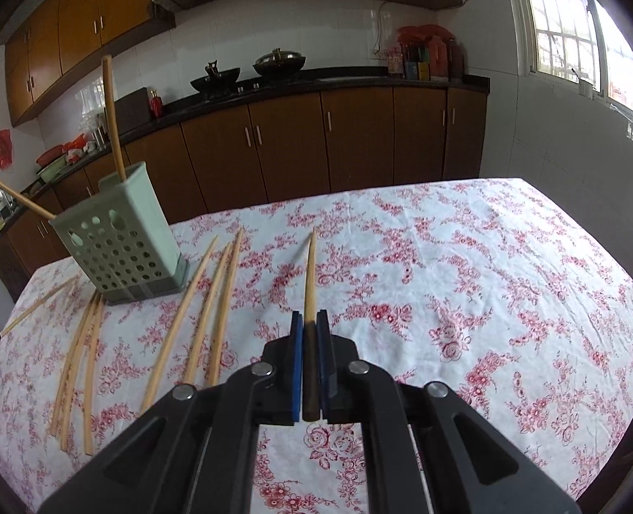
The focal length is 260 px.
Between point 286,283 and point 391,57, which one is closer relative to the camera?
point 286,283

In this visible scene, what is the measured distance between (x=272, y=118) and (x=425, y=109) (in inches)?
35.61

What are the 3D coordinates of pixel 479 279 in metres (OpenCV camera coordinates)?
(0.179, 0.024, 0.239)

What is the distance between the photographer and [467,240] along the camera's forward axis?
29.0cm

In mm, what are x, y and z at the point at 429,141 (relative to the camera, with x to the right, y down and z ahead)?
(721, -733, 1391)

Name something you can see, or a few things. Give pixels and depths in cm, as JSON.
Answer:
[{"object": "table", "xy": [477, 276], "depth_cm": 24.1}]

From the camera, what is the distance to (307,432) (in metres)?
0.15

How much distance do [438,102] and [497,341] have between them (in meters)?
1.57

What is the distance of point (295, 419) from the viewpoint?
6.7 centimetres

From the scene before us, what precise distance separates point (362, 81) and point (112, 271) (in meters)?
1.41

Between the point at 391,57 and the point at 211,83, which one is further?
the point at 391,57

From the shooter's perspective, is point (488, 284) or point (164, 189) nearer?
point (488, 284)

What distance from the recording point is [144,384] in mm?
175

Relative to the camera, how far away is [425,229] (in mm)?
314

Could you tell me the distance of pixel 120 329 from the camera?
0.23m

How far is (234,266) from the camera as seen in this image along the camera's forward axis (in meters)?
0.28

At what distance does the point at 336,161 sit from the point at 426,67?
1.05 metres

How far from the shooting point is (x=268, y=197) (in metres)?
1.49
